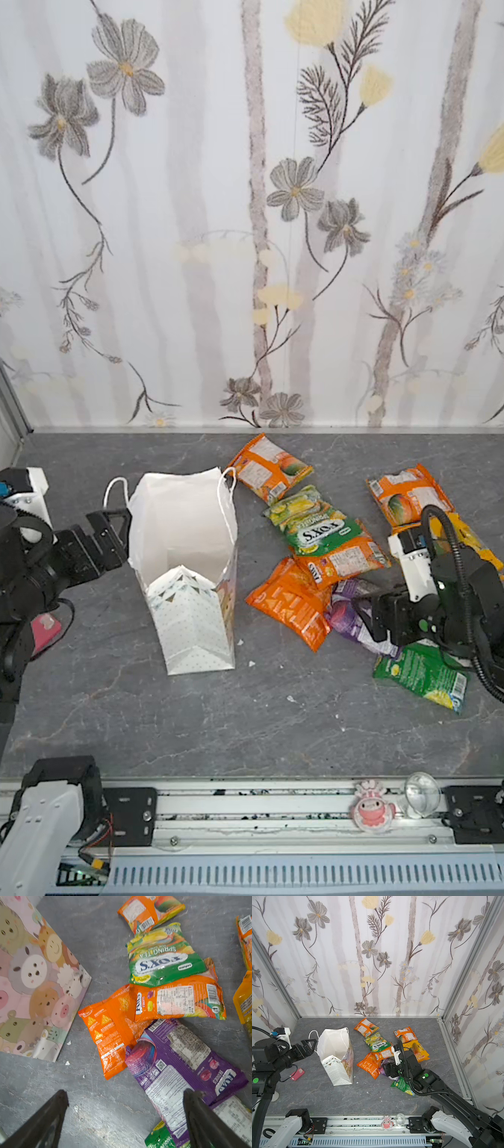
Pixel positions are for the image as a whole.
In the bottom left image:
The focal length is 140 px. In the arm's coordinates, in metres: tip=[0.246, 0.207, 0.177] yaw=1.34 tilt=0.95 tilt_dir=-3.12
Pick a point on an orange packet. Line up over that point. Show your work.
Orange packet: at (108, 1035)
Spot straight below the gripper: (151, 1093)
Gap right in the image ~ -0.070 m
Gap up in the image ~ 0.089 m
Image right, in the arm's axes = (cos(yaw), sin(yaw)) = (cos(1.34), sin(1.34)) = (0.229, 0.973)
Image up, in the arm's axes = (-sin(yaw), cos(yaw)) = (-0.973, 0.229)
Move = gap right * image right + gap up * image up = -0.070 * (0.229, 0.973) + 0.089 * (-0.973, 0.229) = (-0.103, -0.048) m
Target = tip + move = (0.246, 0.207) + (-0.103, -0.048) = (0.143, 0.159) m
Length of the move = sqrt((-0.103)**2 + (-0.048)**2) = 0.114 m
Already lined up (within 0.02 m)? 0.114 >= 0.02, so no
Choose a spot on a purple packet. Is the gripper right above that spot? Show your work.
Purple packet: at (178, 1060)
Spot straight below the gripper: (151, 1093)
Gap right in the image ~ 0.043 m
Gap up in the image ~ 0.041 m
Image right, in the arm's axes = (cos(yaw), sin(yaw)) = (cos(1.34), sin(1.34)) = (0.229, 0.973)
Image up, in the arm's axes = (-sin(yaw), cos(yaw)) = (-0.973, 0.229)
Move = gap right * image right + gap up * image up = 0.043 * (0.229, 0.973) + 0.041 * (-0.973, 0.229) = (-0.030, 0.051) m
Target = tip + move = (0.246, 0.207) + (-0.030, 0.051) = (0.216, 0.258) m
Length of the move = sqrt((-0.030)**2 + 0.051**2) = 0.059 m
Lined up (within 0.02 m)? 0.059 >= 0.02, so no
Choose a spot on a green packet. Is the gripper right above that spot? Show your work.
Green packet: at (162, 961)
Spot straight below the gripper: (151, 1093)
Gap right in the image ~ 0.042 m
Gap up in the image ~ 0.210 m
Image right, in the arm's axes = (cos(yaw), sin(yaw)) = (cos(1.34), sin(1.34)) = (0.229, 0.973)
Image up, in the arm's axes = (-sin(yaw), cos(yaw)) = (-0.973, 0.229)
Move = gap right * image right + gap up * image up = 0.042 * (0.229, 0.973) + 0.210 * (-0.973, 0.229) = (-0.195, 0.089) m
Target = tip + move = (0.246, 0.207) + (-0.195, 0.089) = (0.051, 0.296) m
Length of the move = sqrt((-0.195)**2 + 0.089**2) = 0.214 m
Lined up (within 0.02 m)? 0.214 >= 0.02, so no
